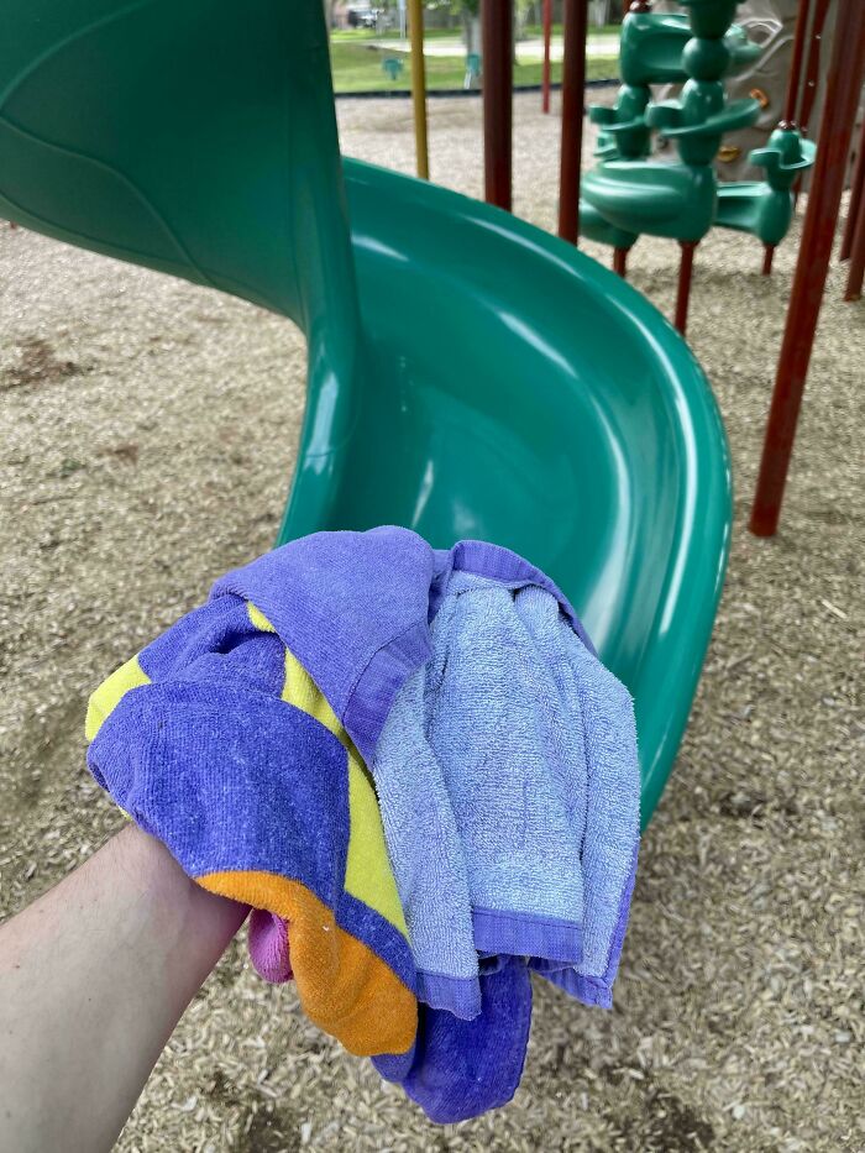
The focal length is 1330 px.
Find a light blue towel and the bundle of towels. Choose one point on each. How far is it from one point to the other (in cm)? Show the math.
Light blue towel: at (510, 797), depth ≈ 76.9 cm
Bundle of towels: at (393, 794), depth ≈ 74.8 cm
Gap in the image plane ≈ 6.7 cm
Depth gap = 76.9 − 74.8 = 2.1 cm
Total distance = √(gap in the image plane² + depth gap²) = √(6.7² + 2.1²) = 7.0 cm
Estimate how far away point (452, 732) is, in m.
0.795
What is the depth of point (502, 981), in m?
0.781
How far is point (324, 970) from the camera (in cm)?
67.9
